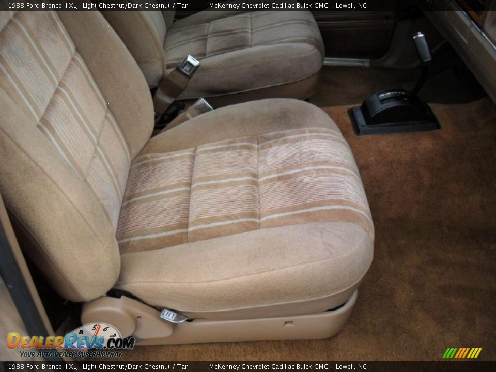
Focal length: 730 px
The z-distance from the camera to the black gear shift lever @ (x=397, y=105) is 192.6 centimeters.
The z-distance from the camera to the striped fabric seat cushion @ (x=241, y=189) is 142.6 centimeters.
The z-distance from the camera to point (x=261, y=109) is 159.2 centimeters.
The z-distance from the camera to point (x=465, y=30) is 173.7 centimeters.
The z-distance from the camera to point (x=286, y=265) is 125.3 centimeters.
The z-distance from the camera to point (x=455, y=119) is 197.4 centimeters.
